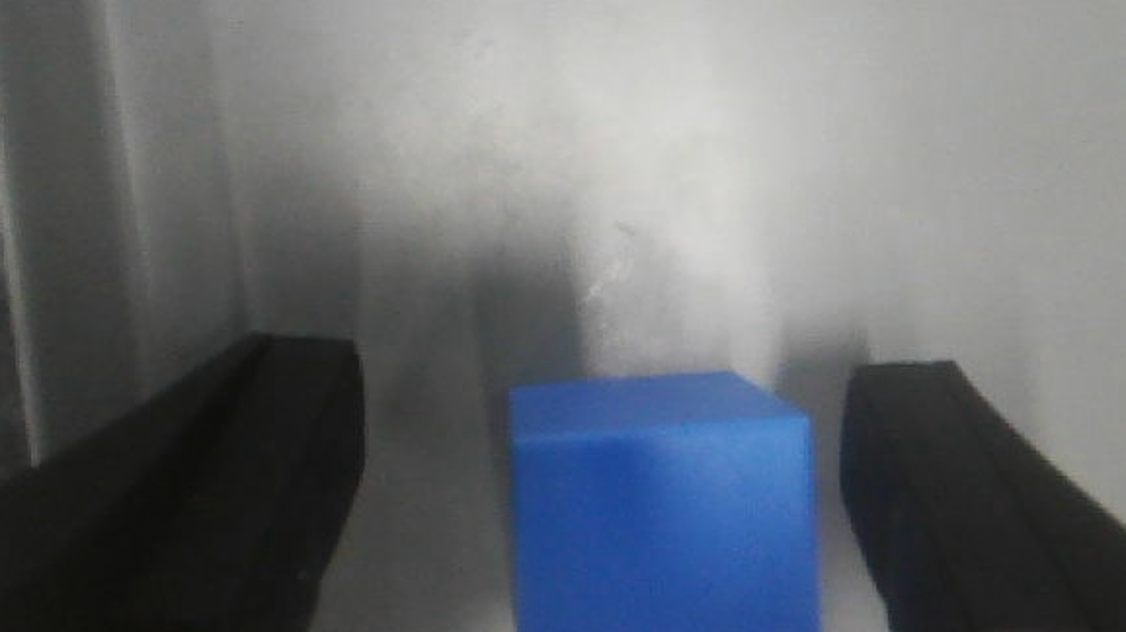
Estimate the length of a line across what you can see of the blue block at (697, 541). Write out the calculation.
True size ~ 3.3 cm
Opposite edges: (517, 549), (814, 536)
Size in the image = sqrt((814 - 517)**2 + (549 - 536)**2) = 297 px
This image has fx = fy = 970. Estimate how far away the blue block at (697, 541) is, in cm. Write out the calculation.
Depth = focal length * true size / size in the image = 970 * 3.3 / 297 = 10.8 cm
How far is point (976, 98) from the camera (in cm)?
15.4
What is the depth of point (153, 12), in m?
0.138
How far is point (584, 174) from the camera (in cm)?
14.5
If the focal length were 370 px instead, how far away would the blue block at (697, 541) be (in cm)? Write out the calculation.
Depth = focal length * true size / size in the image = 370 * 3.3 / 297 = 4.1 cm
